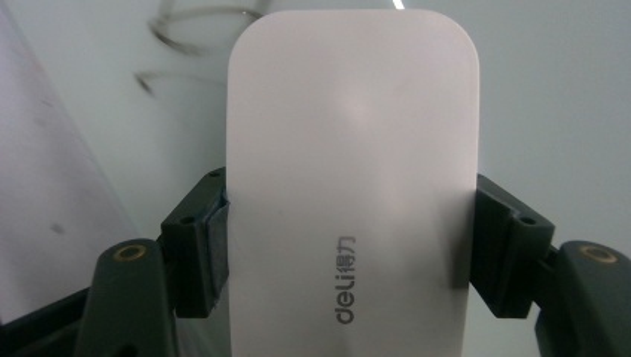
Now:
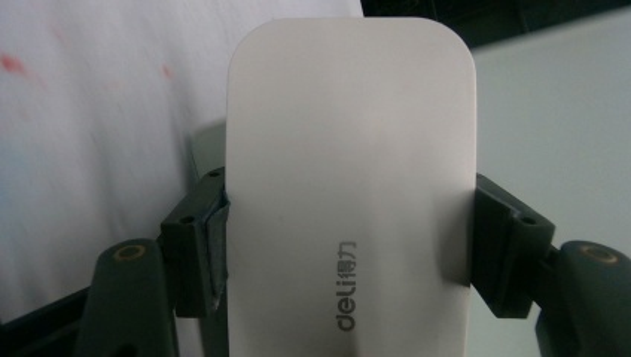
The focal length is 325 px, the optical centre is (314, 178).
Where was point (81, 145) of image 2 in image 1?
out of view
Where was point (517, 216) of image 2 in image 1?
on the gripper
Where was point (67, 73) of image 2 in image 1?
out of view
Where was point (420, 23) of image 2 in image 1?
moved
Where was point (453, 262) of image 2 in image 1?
moved
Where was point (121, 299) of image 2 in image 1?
on the gripper
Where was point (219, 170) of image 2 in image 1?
on the gripper
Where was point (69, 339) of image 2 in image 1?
on the gripper
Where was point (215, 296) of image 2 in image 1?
on the gripper
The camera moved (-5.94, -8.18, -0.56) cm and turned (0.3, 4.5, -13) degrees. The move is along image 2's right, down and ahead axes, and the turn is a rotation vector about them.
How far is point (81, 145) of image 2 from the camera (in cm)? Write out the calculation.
Match in image 1: out of view, so can't triangulate
Estimated depth ≈ 8.1 cm
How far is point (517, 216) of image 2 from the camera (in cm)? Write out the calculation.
Match in image 1: it moves with the camera, so can't triangulate
Estimated depth ≈ 6.9 cm
